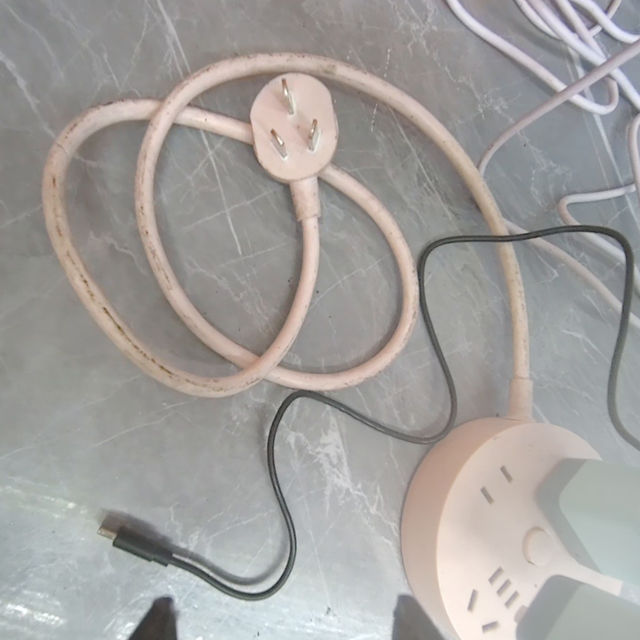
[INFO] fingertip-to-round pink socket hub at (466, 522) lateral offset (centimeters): 7.6 to the right
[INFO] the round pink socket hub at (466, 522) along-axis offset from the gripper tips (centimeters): 7.7
